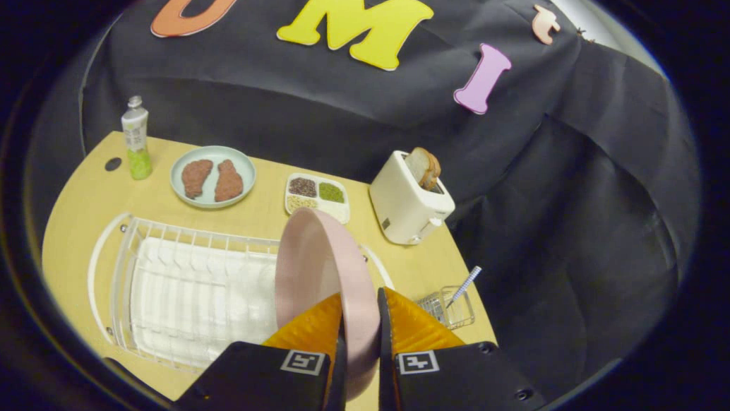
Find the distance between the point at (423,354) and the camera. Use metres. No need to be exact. 0.06
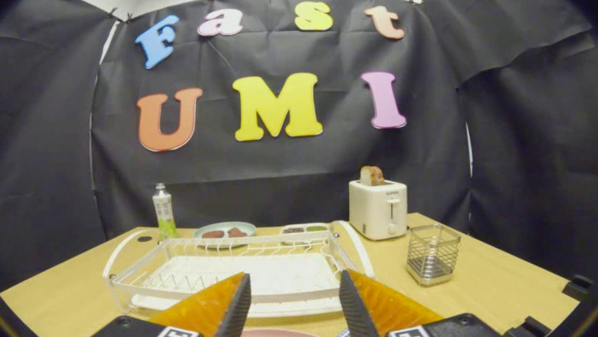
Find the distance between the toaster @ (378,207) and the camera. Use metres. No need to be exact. 0.58
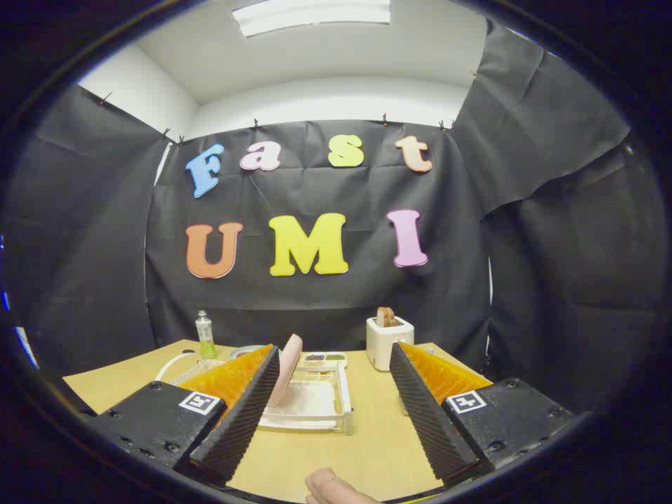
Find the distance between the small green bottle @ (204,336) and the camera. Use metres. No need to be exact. 0.64
